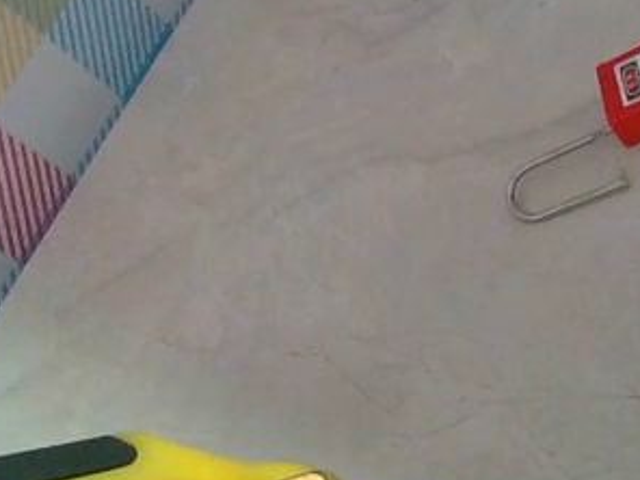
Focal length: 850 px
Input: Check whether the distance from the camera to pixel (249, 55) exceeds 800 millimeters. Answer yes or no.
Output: No
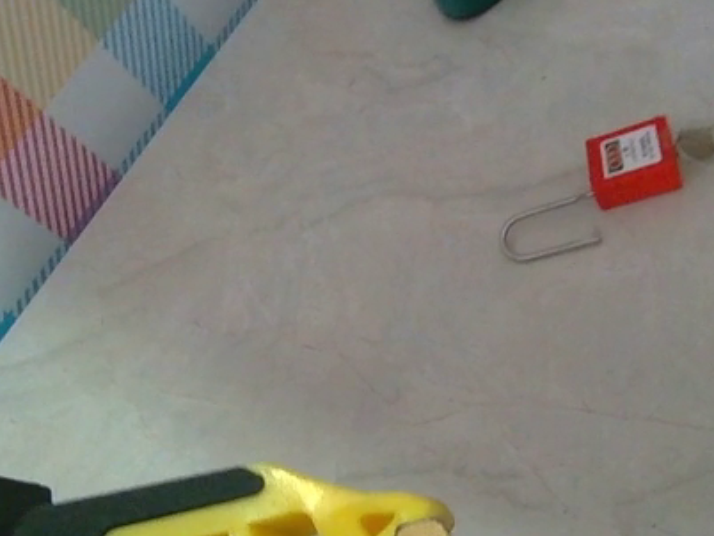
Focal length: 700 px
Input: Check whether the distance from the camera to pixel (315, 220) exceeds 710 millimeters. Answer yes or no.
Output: No
